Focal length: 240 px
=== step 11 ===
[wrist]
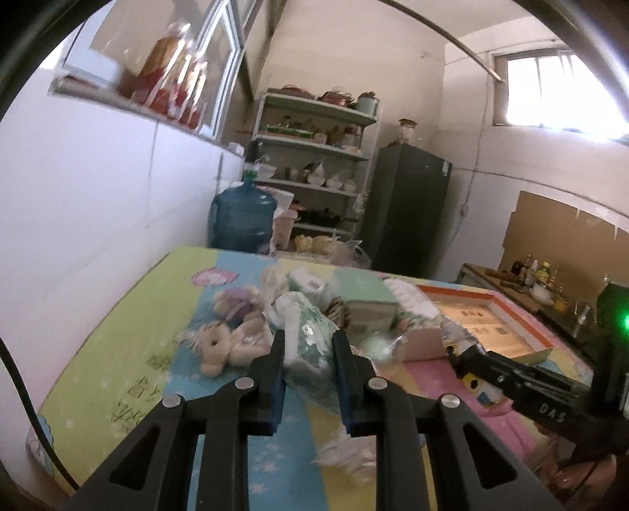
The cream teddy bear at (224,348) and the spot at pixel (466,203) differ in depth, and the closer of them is the cream teddy bear at (224,348).
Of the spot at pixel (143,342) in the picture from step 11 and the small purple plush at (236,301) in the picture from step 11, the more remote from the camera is the small purple plush at (236,301) in the picture from step 11.
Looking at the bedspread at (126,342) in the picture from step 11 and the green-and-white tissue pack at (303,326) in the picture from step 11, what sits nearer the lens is the green-and-white tissue pack.
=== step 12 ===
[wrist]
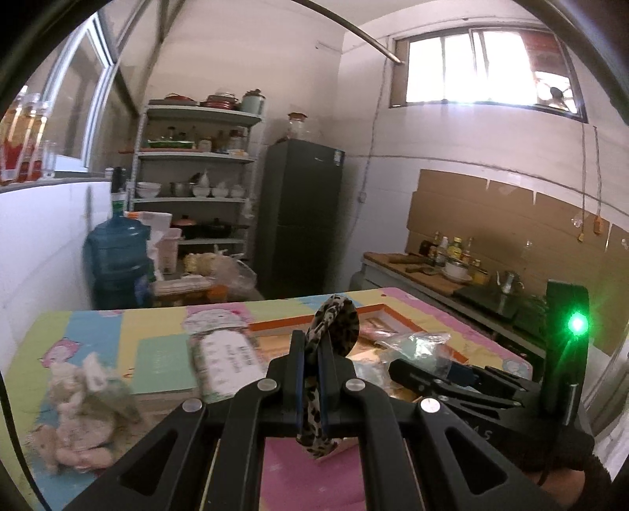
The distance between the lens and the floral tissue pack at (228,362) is 23 centimetres.
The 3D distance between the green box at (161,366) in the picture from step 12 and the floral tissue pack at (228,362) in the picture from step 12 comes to 7 centimetres.
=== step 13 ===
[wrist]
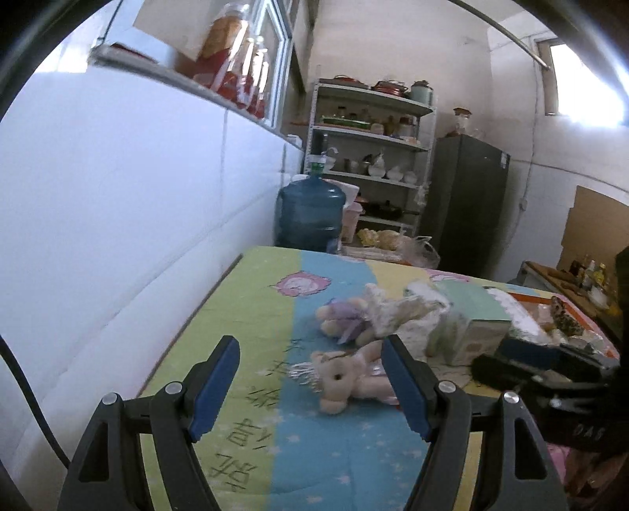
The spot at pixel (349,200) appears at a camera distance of 128 centimetres.
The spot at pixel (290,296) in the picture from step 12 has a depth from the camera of 221 centimetres.
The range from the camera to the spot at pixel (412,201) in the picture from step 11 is 187 centimetres.
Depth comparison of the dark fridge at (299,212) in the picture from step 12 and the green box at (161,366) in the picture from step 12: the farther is the dark fridge.
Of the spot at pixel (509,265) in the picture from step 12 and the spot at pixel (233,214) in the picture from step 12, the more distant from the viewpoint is the spot at pixel (233,214) in the picture from step 12.
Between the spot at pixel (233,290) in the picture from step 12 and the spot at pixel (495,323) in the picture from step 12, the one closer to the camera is the spot at pixel (495,323) in the picture from step 12.
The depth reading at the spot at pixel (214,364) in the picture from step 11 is 20 centimetres.
